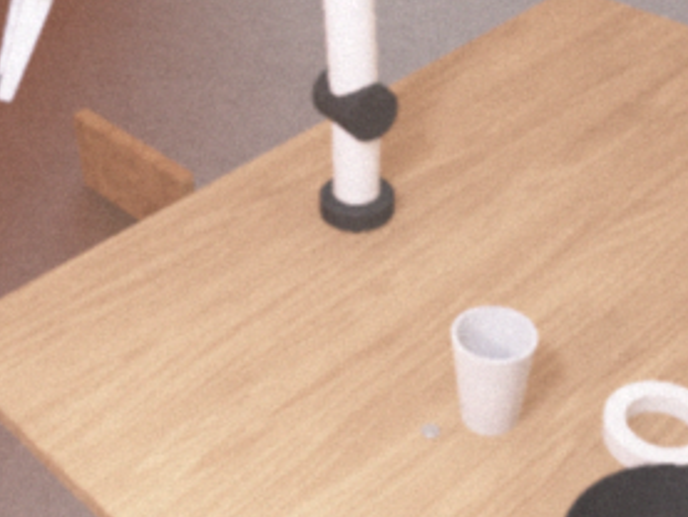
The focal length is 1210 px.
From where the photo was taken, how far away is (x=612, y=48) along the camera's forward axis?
196.3 cm

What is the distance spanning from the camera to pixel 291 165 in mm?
1721

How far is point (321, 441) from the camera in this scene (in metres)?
1.309

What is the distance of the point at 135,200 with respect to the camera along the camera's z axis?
2811mm

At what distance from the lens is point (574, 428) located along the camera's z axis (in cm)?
132.1

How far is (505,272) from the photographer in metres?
1.526

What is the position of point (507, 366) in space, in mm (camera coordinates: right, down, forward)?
(160, 105, 1239)

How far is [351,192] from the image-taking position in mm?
1575

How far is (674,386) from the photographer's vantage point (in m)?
1.334

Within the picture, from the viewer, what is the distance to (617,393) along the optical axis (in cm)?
132.7
